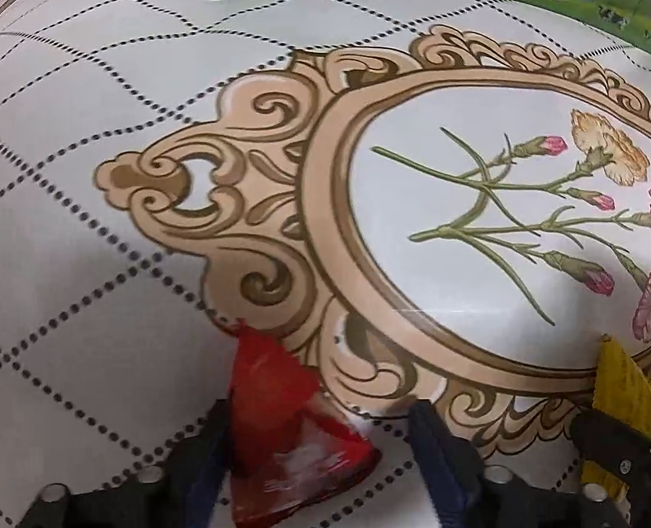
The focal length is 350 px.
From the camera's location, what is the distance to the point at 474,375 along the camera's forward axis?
117 mm

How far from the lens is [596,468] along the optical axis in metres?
0.091

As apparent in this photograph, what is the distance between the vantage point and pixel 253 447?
0.087 metres

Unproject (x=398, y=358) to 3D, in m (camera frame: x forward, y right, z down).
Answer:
(0.117, 0.026, 0.032)

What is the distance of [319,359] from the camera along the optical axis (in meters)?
0.115

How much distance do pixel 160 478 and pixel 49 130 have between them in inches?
5.94

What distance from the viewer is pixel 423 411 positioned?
0.334ft

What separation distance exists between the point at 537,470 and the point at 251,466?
0.385 ft

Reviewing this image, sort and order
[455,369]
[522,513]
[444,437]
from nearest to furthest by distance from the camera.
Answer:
[522,513] < [444,437] < [455,369]

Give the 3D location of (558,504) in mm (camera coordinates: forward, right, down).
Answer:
(55, 57, 55)

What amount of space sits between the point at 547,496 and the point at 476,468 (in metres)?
0.021

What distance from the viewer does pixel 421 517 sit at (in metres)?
0.101

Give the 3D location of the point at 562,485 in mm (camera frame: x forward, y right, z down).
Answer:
(106, 107, 93)

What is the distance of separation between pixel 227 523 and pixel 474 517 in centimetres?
8.0

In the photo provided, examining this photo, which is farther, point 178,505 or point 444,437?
point 444,437

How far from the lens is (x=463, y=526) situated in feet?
0.182

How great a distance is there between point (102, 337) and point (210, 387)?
0.140 ft

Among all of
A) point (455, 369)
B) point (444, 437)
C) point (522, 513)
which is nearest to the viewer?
point (522, 513)

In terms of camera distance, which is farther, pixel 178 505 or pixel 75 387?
pixel 75 387

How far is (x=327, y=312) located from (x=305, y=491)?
0.060 metres

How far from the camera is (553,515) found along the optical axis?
0.052m

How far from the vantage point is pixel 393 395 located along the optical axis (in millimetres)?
113
